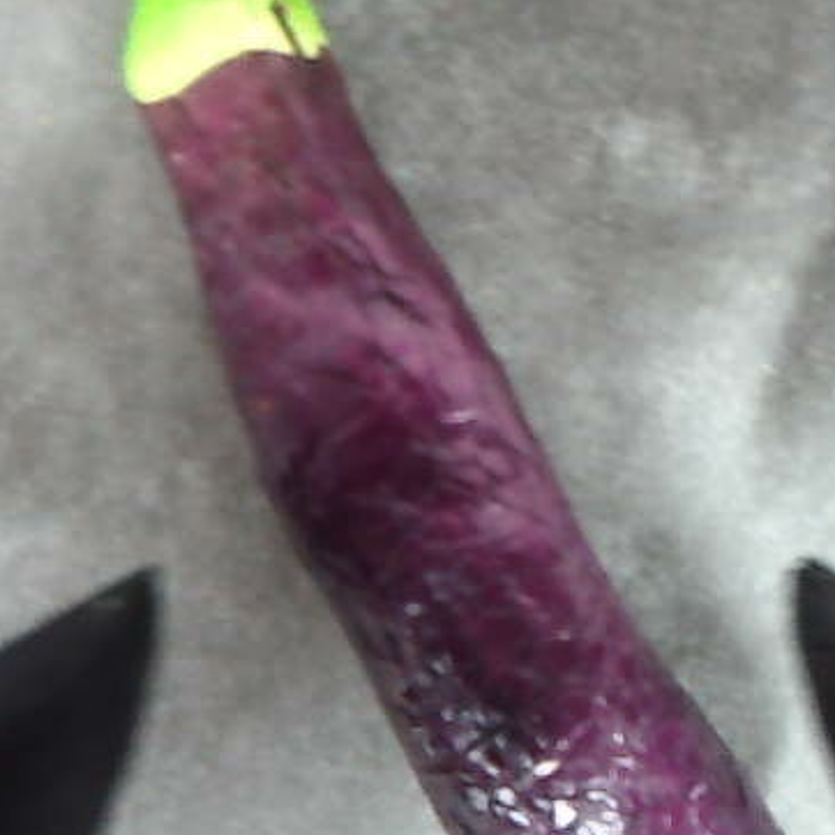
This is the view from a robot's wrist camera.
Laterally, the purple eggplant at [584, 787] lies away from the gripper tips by 1.3 cm right.
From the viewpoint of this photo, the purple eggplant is 12.5 cm away.
